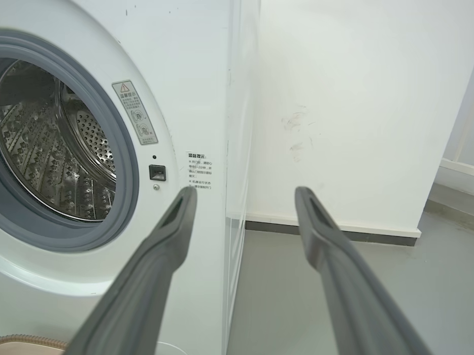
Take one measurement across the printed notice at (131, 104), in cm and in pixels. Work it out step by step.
Physical size ≈ 8.4 cm
Opposite edges: (120, 81), (151, 143)
Size in the image = sqrt((151 - 120)^2 + (143 - 81)^2) = 69 px
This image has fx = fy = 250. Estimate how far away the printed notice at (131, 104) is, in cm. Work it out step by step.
Depth = focal length * physical size / size in the image = 250 * 8.4 / 69 = 30.4 cm
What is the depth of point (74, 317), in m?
0.48
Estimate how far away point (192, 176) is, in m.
0.32
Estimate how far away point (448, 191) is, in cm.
136.0
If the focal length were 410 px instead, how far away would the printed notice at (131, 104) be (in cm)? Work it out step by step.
Depth = focal length * physical size / size in the image = 410 * 8.4 / 69 = 49.9 cm
